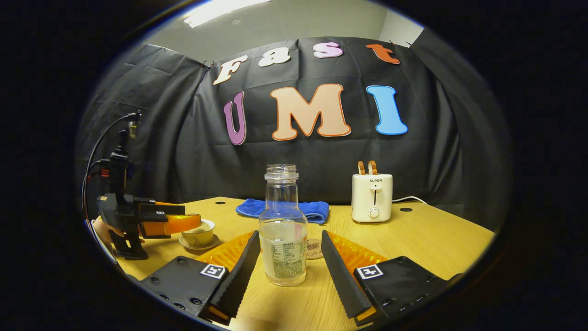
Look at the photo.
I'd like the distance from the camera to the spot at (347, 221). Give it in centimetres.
approximately 42.5 centimetres

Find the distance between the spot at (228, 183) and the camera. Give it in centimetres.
approximately 81.8 centimetres

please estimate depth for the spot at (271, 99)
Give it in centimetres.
approximately 71.1 centimetres

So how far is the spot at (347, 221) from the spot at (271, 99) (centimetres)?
approximately 74.3 centimetres

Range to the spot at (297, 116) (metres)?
approximately 0.666 metres

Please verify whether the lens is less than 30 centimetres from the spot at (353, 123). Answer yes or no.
no

